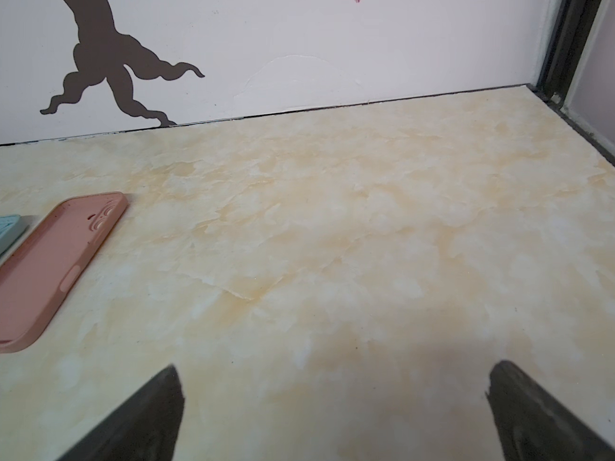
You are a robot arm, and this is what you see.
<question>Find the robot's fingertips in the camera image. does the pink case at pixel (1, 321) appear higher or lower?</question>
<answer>Higher</answer>
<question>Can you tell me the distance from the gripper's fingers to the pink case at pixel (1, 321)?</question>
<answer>Approximately 29.1 centimetres</answer>
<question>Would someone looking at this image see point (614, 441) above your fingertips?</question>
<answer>No</answer>
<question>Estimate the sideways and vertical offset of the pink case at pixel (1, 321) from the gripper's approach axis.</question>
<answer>Left 24.9 centimetres and down 9.7 centimetres</answer>
